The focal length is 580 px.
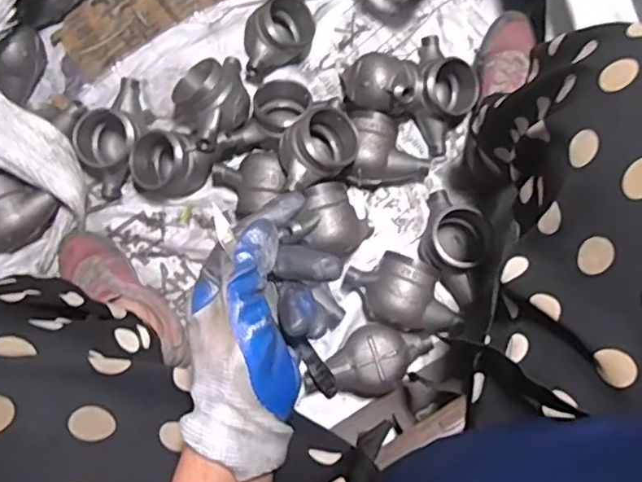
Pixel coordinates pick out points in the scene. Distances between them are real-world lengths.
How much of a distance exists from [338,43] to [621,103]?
542 mm

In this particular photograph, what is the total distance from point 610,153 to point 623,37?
93 millimetres

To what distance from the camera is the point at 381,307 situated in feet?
2.37

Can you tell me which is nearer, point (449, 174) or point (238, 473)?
point (238, 473)

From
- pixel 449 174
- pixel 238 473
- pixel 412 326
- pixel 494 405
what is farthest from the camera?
pixel 449 174

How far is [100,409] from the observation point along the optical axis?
393mm

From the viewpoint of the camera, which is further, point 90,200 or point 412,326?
point 90,200

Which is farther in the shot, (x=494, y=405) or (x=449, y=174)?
(x=449, y=174)

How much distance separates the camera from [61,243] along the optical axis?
2.662 ft

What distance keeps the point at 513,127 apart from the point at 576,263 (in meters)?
0.21

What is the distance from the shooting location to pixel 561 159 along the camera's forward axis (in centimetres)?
41.6

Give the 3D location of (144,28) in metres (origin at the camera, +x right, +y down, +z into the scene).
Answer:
(-0.263, -0.316, 0.850)

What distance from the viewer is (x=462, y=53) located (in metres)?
0.85

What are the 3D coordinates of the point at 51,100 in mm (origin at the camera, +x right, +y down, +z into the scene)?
(-392, -206, 847)

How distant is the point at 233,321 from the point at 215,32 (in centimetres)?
61.5

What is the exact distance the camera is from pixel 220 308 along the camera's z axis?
1.128 feet

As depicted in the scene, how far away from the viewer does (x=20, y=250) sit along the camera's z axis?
83.6cm

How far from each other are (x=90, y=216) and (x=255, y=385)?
0.56m

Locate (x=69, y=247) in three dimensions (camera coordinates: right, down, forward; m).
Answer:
(-0.336, 0.007, 0.797)

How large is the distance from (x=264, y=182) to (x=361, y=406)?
31.3 centimetres

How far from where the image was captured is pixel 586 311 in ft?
1.27

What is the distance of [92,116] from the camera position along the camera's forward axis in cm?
75.1

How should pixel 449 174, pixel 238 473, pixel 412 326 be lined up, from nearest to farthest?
pixel 238 473, pixel 412 326, pixel 449 174
